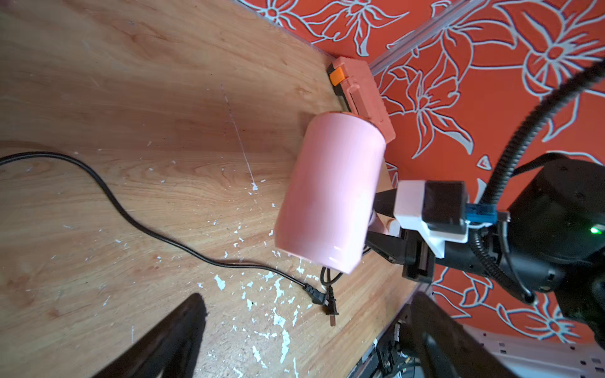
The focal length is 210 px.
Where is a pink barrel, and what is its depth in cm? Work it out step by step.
Position in the image: (326, 206)
Edge pixels: (311, 261), (359, 117)
Size in the image = √((359 - 311)² + (261 - 117)²) = 152 px
True size ≈ 10.8 cm
Depth = focal length · true size / size in the image = 210 · 10.8 / 152 = 14.9 cm
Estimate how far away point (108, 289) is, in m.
0.21
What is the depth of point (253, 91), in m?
0.41
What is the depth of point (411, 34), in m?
0.72
